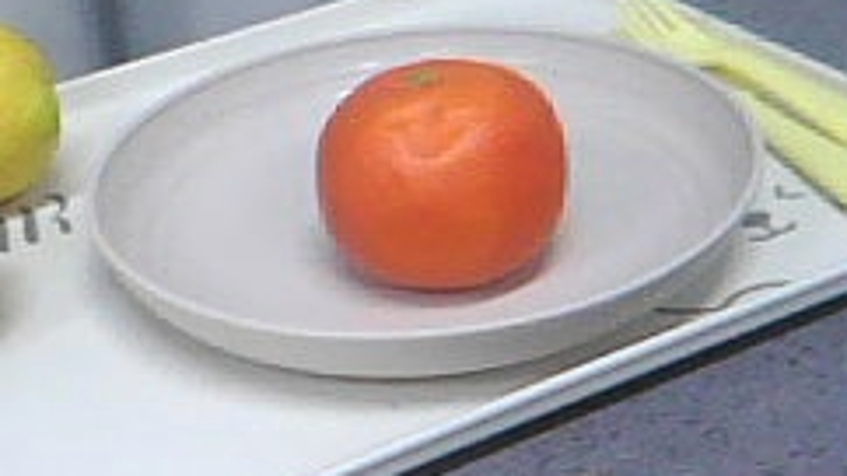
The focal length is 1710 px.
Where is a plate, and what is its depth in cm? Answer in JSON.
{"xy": [204, 201], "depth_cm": 55.7}
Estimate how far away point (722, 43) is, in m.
0.589
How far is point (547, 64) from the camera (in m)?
0.570
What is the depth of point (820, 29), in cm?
62.4
